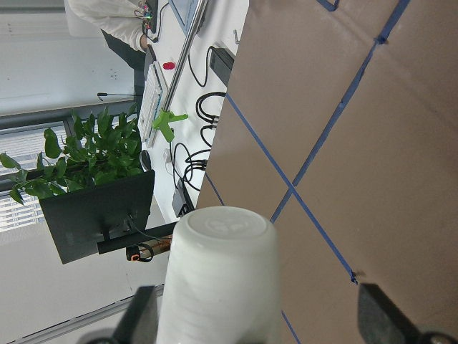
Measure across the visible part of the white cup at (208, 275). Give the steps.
Real size ~ 6.0 cm
Edges: (166, 275), (278, 275)
Apparent size = 278 - 166 = 112 px
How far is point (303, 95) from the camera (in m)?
0.459
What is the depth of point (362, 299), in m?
0.140
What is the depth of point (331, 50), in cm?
39.9
